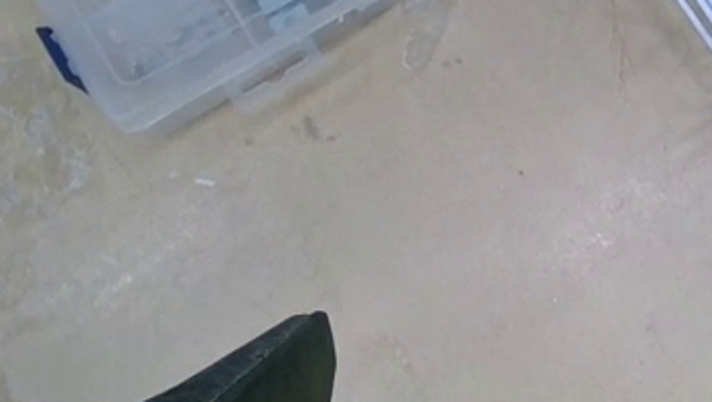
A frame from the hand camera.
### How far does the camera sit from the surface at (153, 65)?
15.5 in.

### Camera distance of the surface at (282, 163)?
16.5 in.

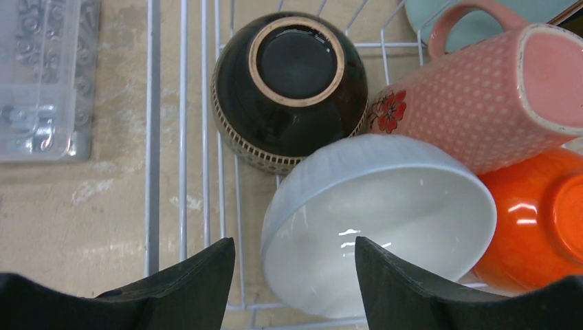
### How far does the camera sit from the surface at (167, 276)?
3.5 in.

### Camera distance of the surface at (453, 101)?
5.8 in.

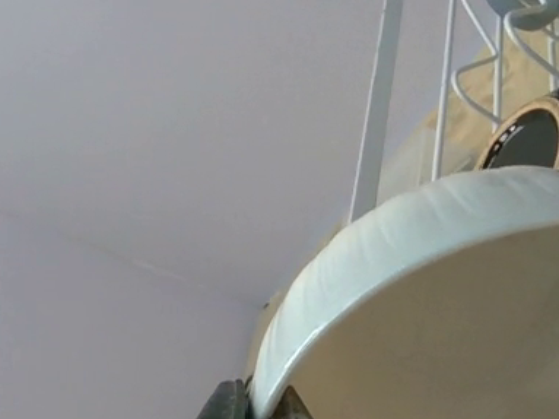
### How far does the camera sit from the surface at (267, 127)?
25.6 in.

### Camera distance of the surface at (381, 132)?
11.5 in.

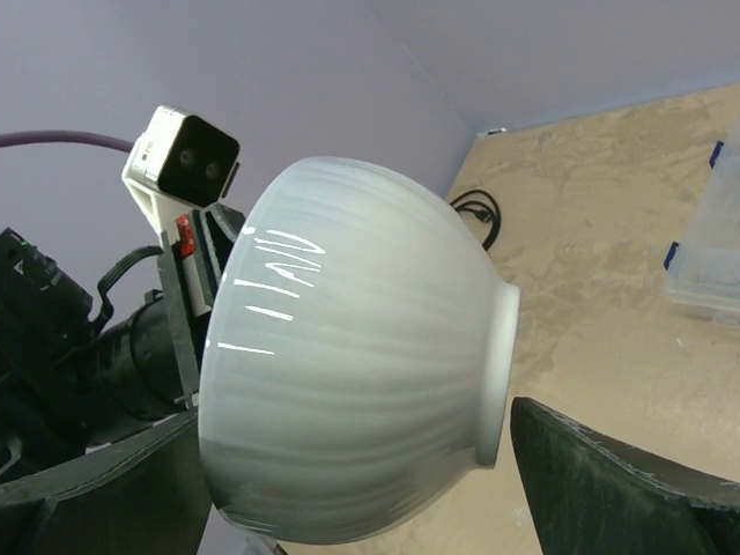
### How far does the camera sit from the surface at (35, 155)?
21.2 in.

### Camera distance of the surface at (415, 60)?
31.8 in.

